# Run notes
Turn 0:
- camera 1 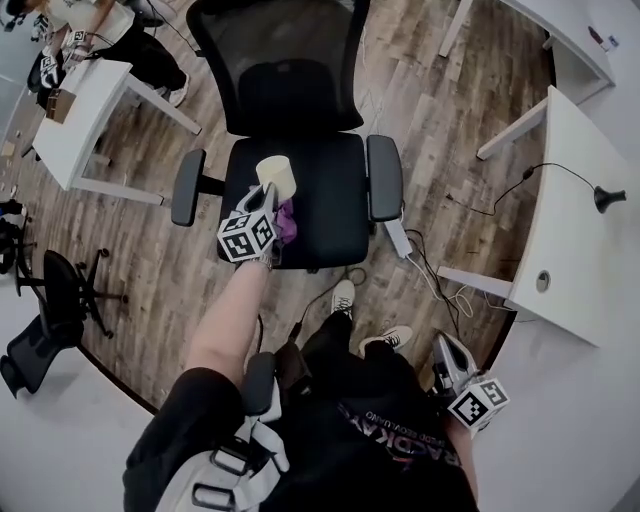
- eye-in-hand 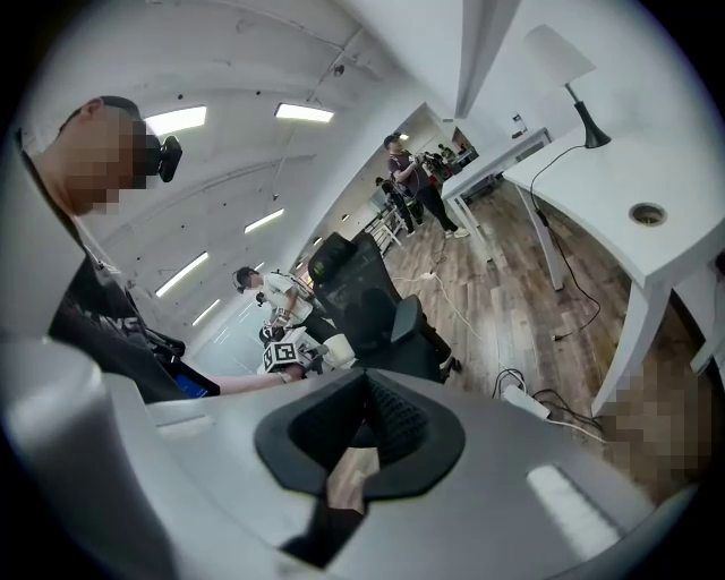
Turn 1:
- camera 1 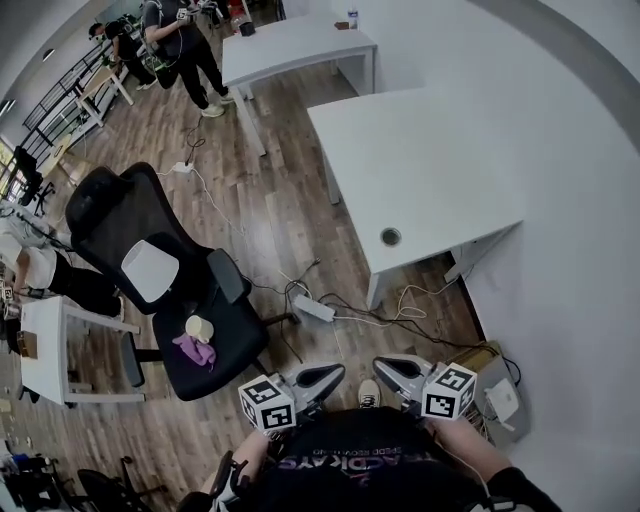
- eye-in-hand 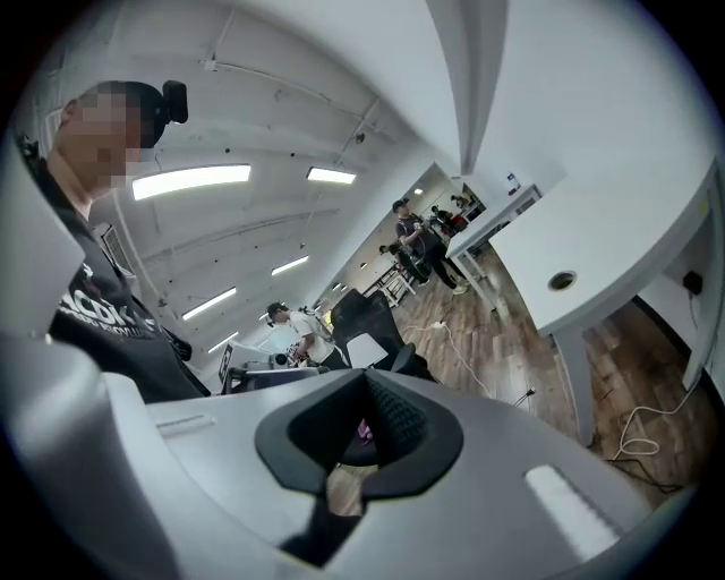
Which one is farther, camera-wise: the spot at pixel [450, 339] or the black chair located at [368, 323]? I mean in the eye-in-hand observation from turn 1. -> spot at pixel [450, 339]
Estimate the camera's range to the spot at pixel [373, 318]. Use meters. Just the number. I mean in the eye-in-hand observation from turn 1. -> 1.08
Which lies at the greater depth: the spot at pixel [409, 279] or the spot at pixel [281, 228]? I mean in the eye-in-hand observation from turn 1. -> spot at pixel [409, 279]
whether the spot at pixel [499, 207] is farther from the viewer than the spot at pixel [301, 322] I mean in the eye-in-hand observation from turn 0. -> yes
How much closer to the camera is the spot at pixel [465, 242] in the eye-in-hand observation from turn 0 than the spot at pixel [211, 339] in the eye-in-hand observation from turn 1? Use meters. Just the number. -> 2.25
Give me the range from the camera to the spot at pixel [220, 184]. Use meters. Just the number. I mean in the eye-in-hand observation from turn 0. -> 2.26
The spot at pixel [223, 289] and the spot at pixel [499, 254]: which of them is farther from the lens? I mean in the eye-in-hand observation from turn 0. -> spot at pixel [223, 289]
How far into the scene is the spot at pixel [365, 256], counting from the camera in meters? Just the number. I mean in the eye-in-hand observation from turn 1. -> 4.98
